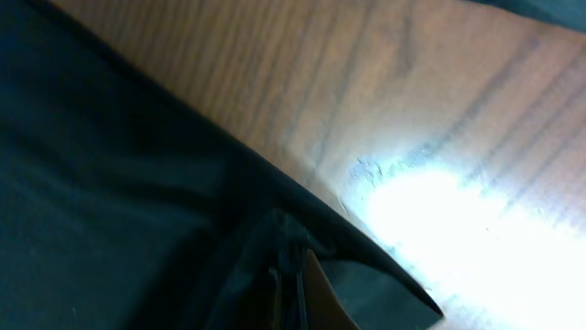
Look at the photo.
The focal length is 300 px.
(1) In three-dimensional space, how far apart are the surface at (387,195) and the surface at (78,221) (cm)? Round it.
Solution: 15 centimetres.
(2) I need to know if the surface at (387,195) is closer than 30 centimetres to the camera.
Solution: Yep.
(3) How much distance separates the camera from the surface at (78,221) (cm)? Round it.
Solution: 15 centimetres.
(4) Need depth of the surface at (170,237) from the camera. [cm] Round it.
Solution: 15 centimetres.
